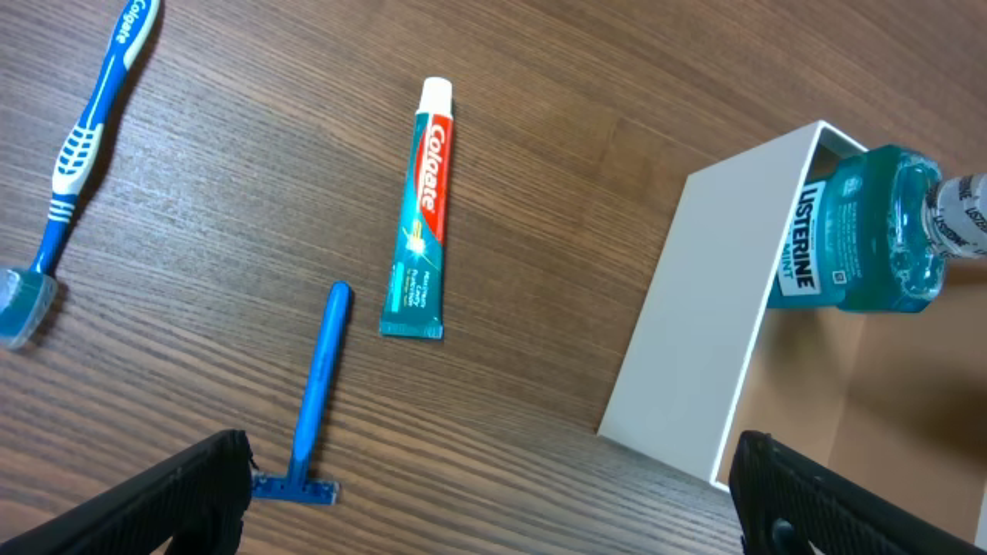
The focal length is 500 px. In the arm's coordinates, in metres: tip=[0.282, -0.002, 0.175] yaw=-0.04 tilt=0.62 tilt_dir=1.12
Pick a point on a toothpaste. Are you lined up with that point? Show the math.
Toothpaste: pixel (412, 306)
Going straight down, the gripper lands at: (396, 375)
Error right in the picture ≈ 0.006 m
Error up in the picture ≈ 0.038 m
Picture right, in the arm's axes = (cos(yaw), sin(yaw)) = (cos(-0.04), sin(-0.04)) = (0.999, -0.040)
Picture up, in the arm's axes = (-sin(yaw), cos(yaw)) = (0.040, 0.999)
Move = error right · picture right + error up · picture up = 0.006 · (0.999, -0.040) + 0.038 · (0.040, 0.999) = (0.008, 0.038) m
Goal = tip + move = (0.282, -0.002) + (0.008, 0.038) = (0.290, 0.036) m
Length of the move = √(0.008² + 0.038²) = 0.039 m
Lined up (within 0.02 m)? 0.039 ≥ 0.02, so no
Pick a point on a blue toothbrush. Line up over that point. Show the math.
Blue toothbrush: pixel (28, 285)
Going straight down, the gripper lands at: (396, 375)
Error right in the picture ≈ -0.165 m
Error up in the picture ≈ 0.043 m
Picture right, in the arm's axes = (cos(yaw), sin(yaw)) = (cos(-0.04), sin(-0.04)) = (0.999, -0.040)
Picture up, in the arm's axes = (-sin(yaw), cos(yaw)) = (0.040, 0.999)
Move = error right · picture right + error up · picture up = -0.165 · (0.999, -0.040) + 0.043 · (0.040, 0.999) = (-0.163, 0.050) m
Goal = tip + move = (0.282, -0.002) + (-0.163, 0.050) = (0.119, 0.048) m
Length of the move = √((-0.163)² + 0.050²) = 0.170 m
Lined up before moving (within 0.02 m)? 0.170 ≥ 0.02, so no
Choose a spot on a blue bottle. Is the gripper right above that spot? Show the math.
Blue bottle: pixel (885, 221)
Going straight down, the gripper lands at: (396, 375)
Error right in the picture ≈ 0.191 m
Error up in the picture ≈ 0.072 m
Picture right, in the arm's axes = (cos(yaw), sin(yaw)) = (cos(-0.04), sin(-0.04)) = (0.999, -0.040)
Picture up, in the arm's axes = (-sin(yaw), cos(yaw)) = (0.040, 0.999)
Move = error right · picture right + error up · picture up = 0.191 · (0.999, -0.040) + 0.072 · (0.040, 0.999) = (0.194, 0.064) m
Goal = tip + move = (0.282, -0.002) + (0.194, 0.064) = (0.476, 0.062) m
Length of the move = √(0.194² + 0.064²) = 0.204 m
Lined up (within 0.02 m)? 0.204 ≥ 0.02, so no
